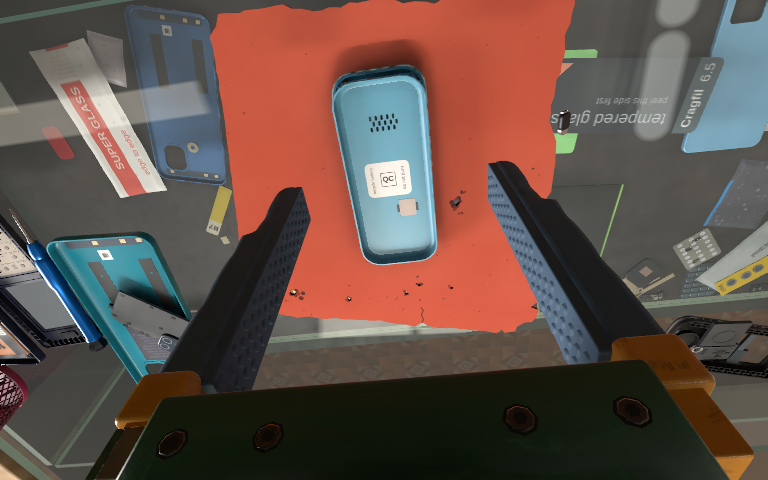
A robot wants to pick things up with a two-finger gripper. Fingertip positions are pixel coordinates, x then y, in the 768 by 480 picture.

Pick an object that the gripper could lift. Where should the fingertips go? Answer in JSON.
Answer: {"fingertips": [[330, 180], [451, 165]]}

